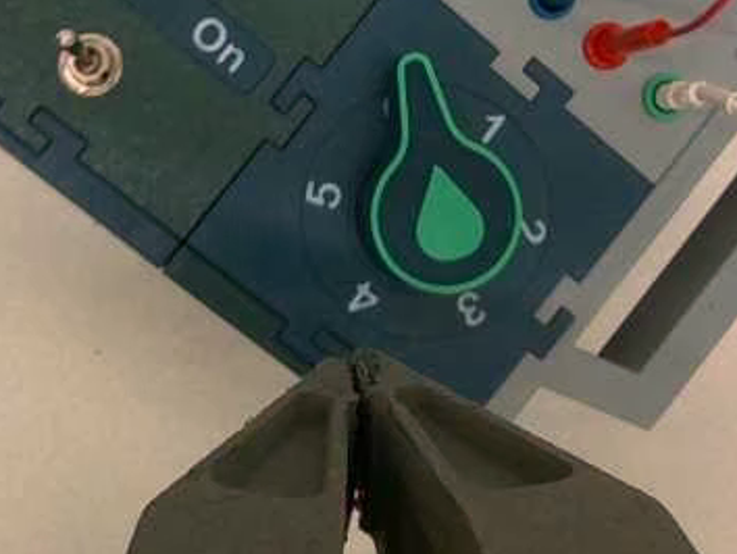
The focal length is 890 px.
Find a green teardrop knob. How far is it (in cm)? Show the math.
Pixel: (440, 200)
Opposite edges: (383, 164), (520, 191)
Size in the image = √((520 - 383)² + (191 - 164)²) = 140 px
Actual size ≈ 3.8 cm
Distance = focal length · actual size / size in the image = 890 · 3.8 / 140 = 24.2 cm
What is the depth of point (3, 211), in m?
0.330
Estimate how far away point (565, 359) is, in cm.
26.8
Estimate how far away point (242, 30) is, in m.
0.249
